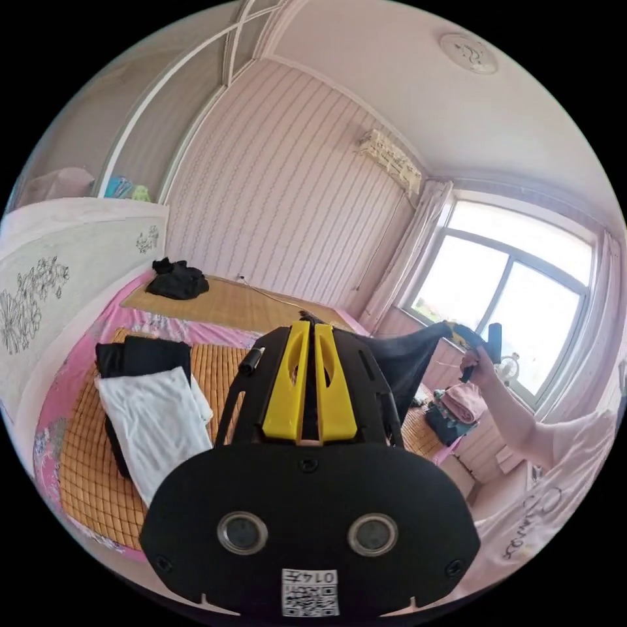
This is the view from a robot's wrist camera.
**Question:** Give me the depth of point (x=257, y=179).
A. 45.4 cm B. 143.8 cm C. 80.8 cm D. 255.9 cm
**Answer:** B. 143.8 cm

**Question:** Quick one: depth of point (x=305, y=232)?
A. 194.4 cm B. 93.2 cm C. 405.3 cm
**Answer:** A. 194.4 cm

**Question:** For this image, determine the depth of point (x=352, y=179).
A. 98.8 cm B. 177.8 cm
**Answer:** B. 177.8 cm

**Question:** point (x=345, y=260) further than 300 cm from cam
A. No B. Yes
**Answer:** A. No

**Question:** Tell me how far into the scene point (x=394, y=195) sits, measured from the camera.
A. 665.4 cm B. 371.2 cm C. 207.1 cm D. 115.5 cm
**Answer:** C. 207.1 cm

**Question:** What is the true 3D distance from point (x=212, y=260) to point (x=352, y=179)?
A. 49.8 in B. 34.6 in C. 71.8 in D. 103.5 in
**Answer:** C. 71.8 in

